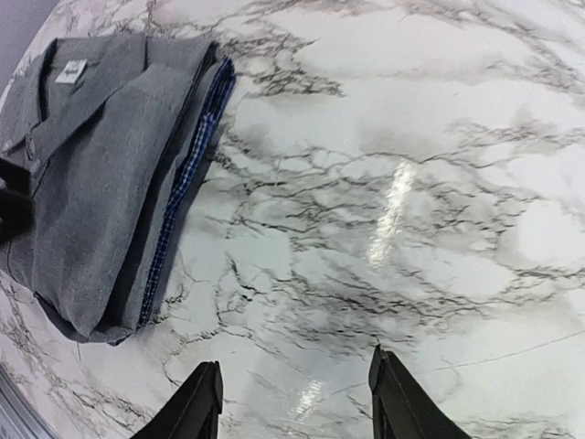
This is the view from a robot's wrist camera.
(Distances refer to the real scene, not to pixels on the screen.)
Euclidean the spot at pixel column 255, row 179–the spot at pixel column 318, row 332: 0.104 m.
measured distance the spot at pixel column 446, row 323 to the spot at pixel column 146, row 42: 0.269 m.
the spot at pixel column 318, row 332 distance from lens: 0.177 m.
nearer to lens (the spot at pixel column 465, row 34 / the spot at pixel column 446, row 323): The spot at pixel column 446, row 323.
the spot at pixel column 228, row 37 z distance from camera: 0.238 m.
camera-to-spot at pixel column 255, row 179 distance: 0.205 m.
